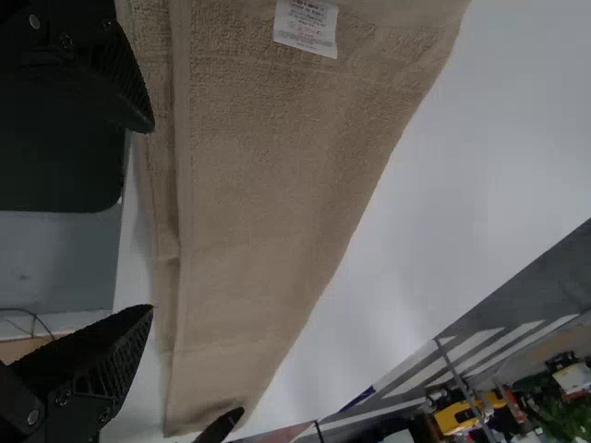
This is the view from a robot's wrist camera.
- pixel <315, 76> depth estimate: 22 cm
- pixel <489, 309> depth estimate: 375 cm
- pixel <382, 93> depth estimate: 24 cm
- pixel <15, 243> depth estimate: 141 cm
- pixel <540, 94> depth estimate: 29 cm
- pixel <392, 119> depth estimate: 26 cm
